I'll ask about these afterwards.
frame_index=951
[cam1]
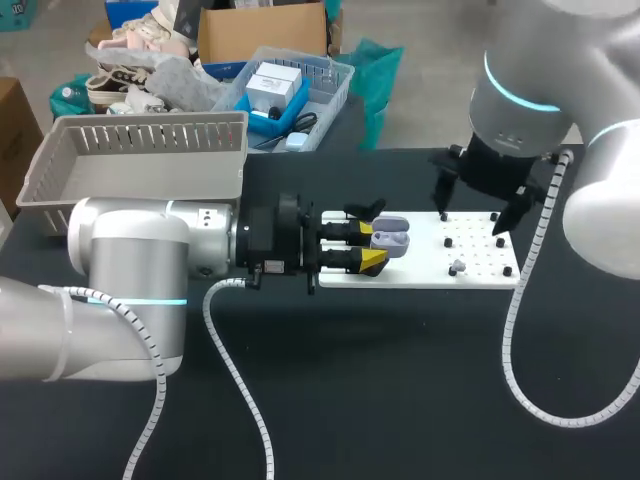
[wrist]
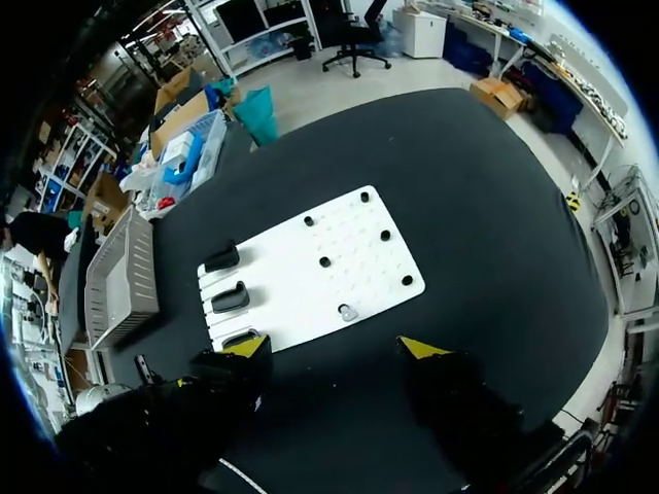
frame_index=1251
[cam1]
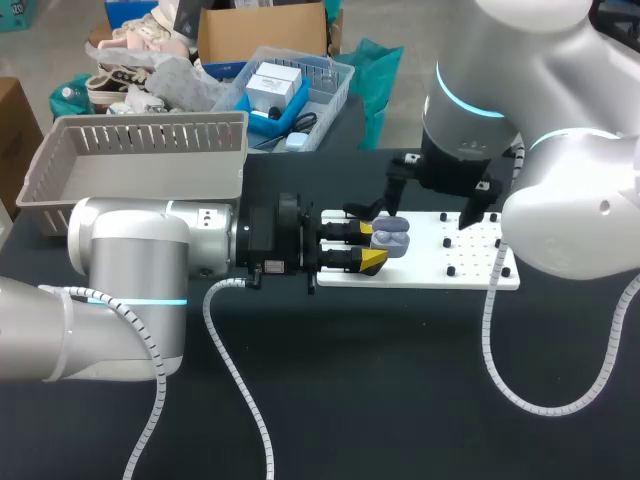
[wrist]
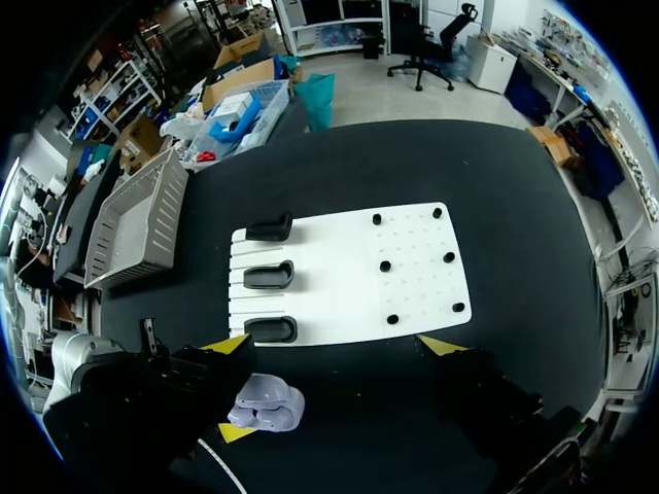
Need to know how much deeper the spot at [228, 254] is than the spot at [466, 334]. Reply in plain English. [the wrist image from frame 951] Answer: The spot at [228, 254] is farther by 43 millimeters.
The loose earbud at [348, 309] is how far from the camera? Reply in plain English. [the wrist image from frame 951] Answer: Around 219 millimeters.
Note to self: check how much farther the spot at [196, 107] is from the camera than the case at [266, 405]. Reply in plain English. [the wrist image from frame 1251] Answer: Around 637 millimeters deeper.
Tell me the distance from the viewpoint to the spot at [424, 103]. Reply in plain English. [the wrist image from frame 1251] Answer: Approximately 1386 millimeters.
